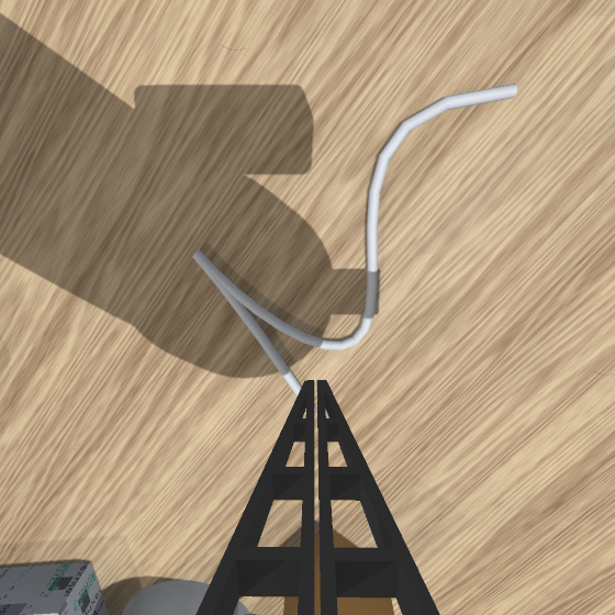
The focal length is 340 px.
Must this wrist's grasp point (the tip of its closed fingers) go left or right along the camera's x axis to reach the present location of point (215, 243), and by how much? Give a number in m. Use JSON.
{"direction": "left", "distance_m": 0.045}

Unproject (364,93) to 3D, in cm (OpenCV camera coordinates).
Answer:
(2.3, -8.7, 14.0)

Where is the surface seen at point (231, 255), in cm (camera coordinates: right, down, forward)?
(-3.5, -2.4, 15.8)

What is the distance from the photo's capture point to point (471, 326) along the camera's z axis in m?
0.17

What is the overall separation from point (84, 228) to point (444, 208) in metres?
0.16

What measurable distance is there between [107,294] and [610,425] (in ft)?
0.86

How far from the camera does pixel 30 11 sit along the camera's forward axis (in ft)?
0.44

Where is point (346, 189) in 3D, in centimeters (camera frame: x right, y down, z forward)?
(1.7, -5.2, 15.0)

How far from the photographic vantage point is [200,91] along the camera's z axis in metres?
0.14

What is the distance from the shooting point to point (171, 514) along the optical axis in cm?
19.8

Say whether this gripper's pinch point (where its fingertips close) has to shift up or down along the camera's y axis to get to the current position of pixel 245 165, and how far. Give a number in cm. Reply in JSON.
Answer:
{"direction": "up", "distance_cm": 8.9}

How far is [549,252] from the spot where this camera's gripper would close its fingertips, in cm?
12.5

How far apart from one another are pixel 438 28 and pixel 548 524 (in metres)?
0.26

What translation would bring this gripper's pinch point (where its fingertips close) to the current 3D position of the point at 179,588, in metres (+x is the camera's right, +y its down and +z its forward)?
(-0.080, 0.141, 0.087)

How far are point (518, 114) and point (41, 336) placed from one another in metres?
0.24

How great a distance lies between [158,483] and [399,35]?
0.24 meters

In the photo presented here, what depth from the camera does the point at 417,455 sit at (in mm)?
185

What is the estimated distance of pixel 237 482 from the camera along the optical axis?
0.19 meters

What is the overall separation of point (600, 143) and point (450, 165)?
0.06 m

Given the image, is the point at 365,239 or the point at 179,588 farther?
the point at 179,588

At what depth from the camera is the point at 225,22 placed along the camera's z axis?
5.29 inches

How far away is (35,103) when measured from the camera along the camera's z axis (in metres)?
0.14

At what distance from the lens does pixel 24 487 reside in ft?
0.64
